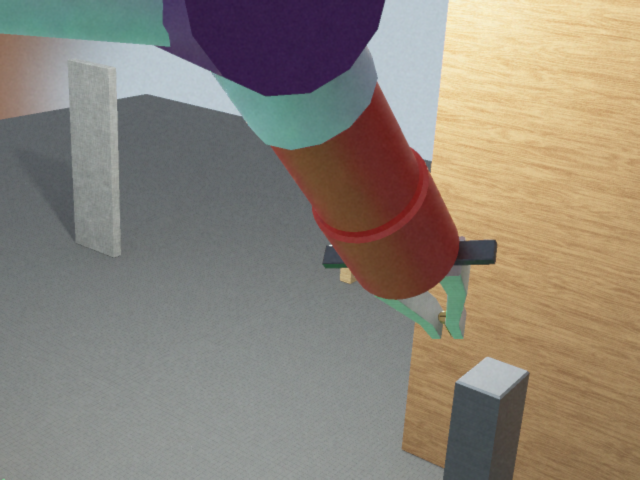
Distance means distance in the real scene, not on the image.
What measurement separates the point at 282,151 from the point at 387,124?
4.7 centimetres

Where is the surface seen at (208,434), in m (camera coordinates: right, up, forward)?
(-0.310, -0.542, 2.459)

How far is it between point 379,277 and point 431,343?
1.88 metres

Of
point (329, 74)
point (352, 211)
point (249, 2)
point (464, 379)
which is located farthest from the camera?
point (464, 379)

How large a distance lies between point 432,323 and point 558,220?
5.051 feet

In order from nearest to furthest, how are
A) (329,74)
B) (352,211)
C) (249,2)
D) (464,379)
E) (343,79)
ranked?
(249,2) → (329,74) → (343,79) → (352,211) → (464,379)

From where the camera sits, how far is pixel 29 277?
3.37m

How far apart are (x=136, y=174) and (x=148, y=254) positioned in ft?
3.71

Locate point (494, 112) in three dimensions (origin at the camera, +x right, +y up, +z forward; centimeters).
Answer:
(39.8, 29.1, 201.4)

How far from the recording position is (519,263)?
207.6 cm

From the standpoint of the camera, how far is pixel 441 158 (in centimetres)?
212.7

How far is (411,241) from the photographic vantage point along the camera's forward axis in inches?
16.55

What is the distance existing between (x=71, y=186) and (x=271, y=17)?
4.32 metres

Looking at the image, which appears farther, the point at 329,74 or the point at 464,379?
the point at 464,379

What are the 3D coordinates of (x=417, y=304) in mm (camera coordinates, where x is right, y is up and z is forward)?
(57, -38, 518)

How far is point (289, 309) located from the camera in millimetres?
3240

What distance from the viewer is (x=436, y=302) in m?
0.54

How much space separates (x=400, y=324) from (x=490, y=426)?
5.083 ft

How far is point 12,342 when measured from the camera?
2.89 m

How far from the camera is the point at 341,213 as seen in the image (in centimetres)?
40.0

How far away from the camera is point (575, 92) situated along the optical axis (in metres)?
1.89

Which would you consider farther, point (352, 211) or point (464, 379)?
point (464, 379)
